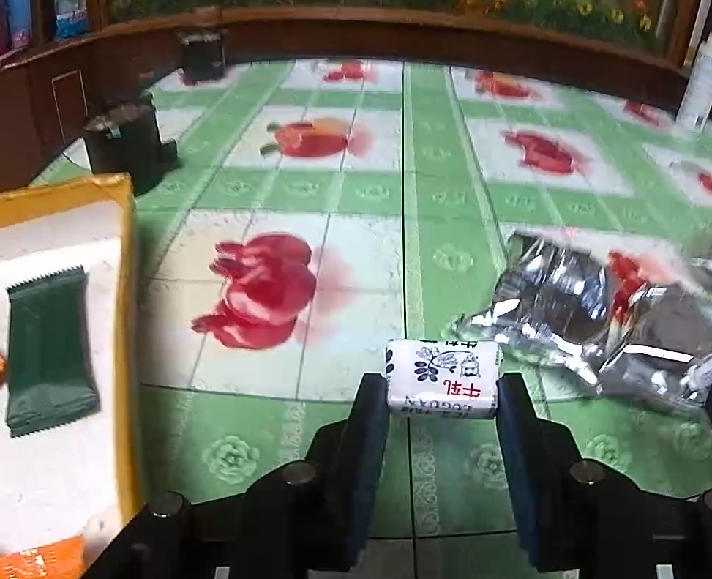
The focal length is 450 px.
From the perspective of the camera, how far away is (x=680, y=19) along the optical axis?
93.3 centimetres

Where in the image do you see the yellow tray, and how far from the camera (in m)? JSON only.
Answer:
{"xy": [123, 288], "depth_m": 0.167}

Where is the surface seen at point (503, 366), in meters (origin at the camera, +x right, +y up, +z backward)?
(0.066, -0.036, -0.195)

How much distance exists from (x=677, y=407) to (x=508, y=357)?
86mm

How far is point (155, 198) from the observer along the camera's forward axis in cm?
29.7

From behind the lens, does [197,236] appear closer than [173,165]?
Yes

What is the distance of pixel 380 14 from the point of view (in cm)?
102.3

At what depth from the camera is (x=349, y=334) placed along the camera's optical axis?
0.210m

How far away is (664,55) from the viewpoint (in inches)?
40.46

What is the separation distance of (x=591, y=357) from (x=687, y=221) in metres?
0.226

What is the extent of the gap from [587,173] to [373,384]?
324 millimetres

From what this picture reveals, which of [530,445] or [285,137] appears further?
[285,137]

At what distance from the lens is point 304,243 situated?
10.25 inches

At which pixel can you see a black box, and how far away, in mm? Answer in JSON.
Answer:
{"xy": [121, 142], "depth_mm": 268}

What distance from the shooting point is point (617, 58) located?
1.028 meters

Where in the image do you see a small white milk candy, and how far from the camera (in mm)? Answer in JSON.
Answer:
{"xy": [443, 378], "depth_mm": 120}

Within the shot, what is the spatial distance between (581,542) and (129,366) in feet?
0.488

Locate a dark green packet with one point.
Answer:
[48, 351]

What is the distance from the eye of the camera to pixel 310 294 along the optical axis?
0.754ft

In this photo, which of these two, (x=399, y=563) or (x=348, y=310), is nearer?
(x=399, y=563)

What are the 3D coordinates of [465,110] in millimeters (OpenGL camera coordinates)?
(109, 186, -431)
